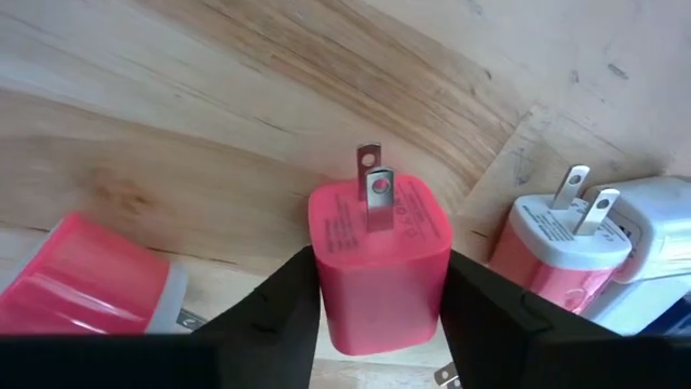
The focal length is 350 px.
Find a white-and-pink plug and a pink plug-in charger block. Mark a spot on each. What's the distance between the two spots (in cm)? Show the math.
White-and-pink plug: at (556, 244), depth ≈ 10.0 cm
Pink plug-in charger block: at (377, 265), depth ≈ 7.6 cm
Offset in the image plane ≈ 5.4 cm
Depth offset = 10.0 − 7.6 = 2.4 cm
Distance = √(offset in the image plane² + depth offset²) = √(5.4² + 2.4²) = 5.9 cm
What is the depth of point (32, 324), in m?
0.073
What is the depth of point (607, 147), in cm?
11.4
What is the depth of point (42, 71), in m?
0.072
